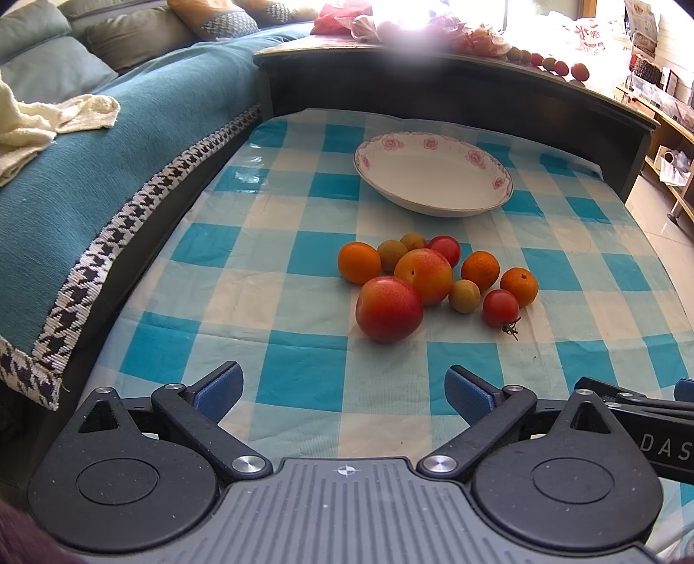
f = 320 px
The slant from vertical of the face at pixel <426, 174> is 87°.
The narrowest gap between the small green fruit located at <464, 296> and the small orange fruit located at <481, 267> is 0.010 meters.
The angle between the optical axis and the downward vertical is 41°.
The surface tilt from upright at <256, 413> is 90°.
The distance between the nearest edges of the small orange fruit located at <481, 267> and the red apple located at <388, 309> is 0.060 meters.
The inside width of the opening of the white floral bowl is 0.179 meters.
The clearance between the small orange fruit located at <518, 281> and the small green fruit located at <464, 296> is 0.026 meters.
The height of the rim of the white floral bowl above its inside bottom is 0.028 meters.
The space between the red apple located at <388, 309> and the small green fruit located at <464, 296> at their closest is 0.036 meters.
